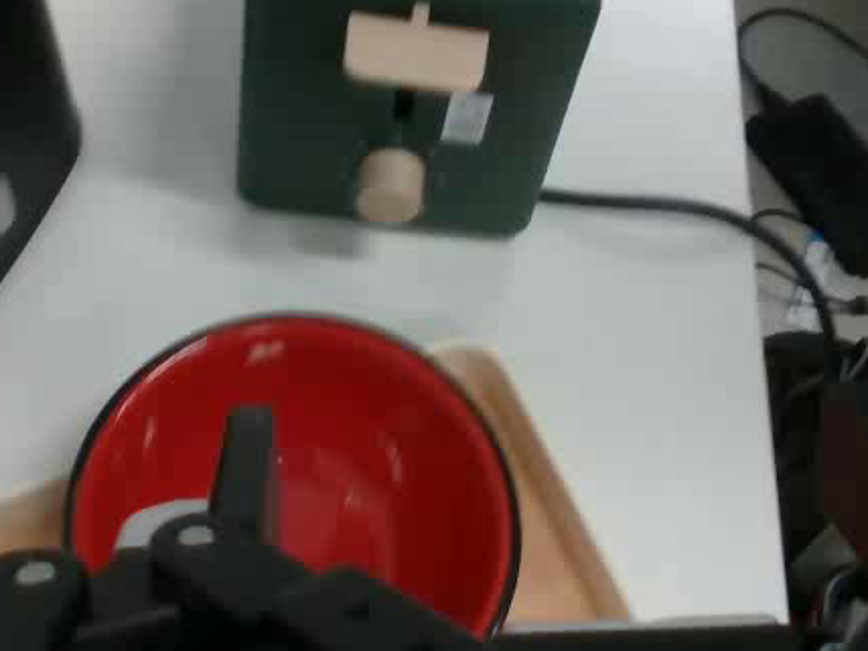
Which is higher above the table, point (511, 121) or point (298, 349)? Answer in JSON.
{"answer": "point (511, 121)"}
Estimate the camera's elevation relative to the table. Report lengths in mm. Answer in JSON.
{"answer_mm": 461}
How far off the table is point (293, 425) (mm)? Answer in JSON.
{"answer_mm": 27}
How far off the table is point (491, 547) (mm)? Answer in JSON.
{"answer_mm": 47}
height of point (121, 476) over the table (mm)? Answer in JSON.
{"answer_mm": 46}
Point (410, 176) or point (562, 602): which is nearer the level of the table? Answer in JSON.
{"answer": "point (562, 602)"}
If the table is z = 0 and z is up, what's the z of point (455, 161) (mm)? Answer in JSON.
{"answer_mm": 59}
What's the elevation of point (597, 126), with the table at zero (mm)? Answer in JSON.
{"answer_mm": 0}
